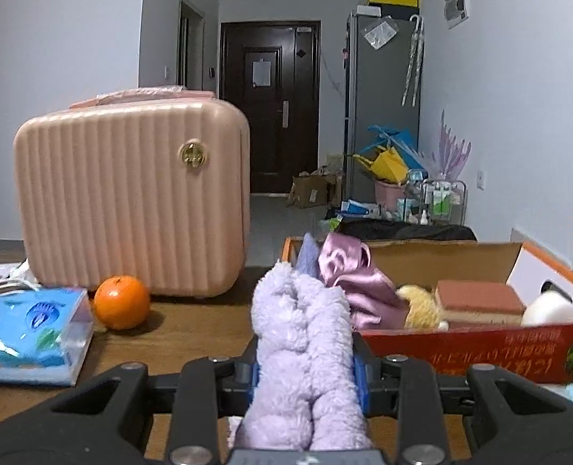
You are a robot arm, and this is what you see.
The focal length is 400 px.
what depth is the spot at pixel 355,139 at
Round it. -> 288 cm, roughly.
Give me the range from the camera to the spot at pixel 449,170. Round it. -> About 217 cm.
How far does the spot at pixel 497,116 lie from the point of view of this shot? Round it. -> 154 cm from the camera.
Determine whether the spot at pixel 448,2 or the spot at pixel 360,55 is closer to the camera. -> the spot at pixel 448,2
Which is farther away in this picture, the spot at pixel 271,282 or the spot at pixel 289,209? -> The spot at pixel 289,209 is more distant.
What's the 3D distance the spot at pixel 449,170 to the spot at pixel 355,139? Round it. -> My estimate is 89 cm.
